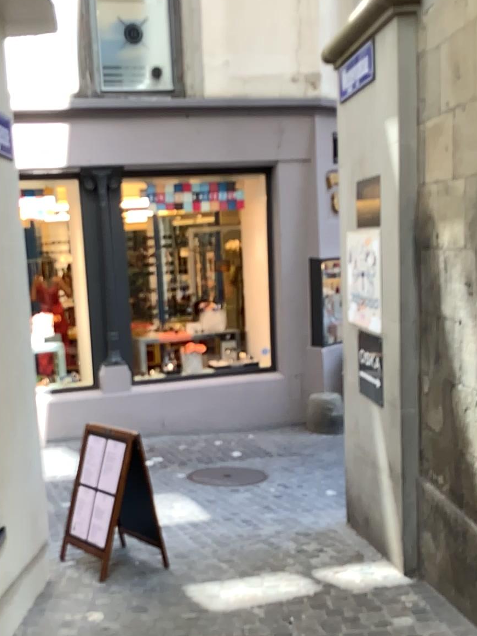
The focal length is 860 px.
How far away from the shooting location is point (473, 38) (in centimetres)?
357

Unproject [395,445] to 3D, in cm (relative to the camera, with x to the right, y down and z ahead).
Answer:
(85, 69, 470)

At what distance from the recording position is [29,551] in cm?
440

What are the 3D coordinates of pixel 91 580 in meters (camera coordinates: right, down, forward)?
(-0.82, 1.47, 4.71)

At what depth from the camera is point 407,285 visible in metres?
4.54

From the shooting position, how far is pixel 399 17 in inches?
177

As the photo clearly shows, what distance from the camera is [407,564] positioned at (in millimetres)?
4614

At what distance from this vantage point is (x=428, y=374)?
4.29 m

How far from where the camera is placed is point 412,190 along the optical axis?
14.6 ft

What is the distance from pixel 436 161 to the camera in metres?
4.09

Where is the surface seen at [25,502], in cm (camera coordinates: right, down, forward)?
(-111, 96, 440)

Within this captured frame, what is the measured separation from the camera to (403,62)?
446 centimetres
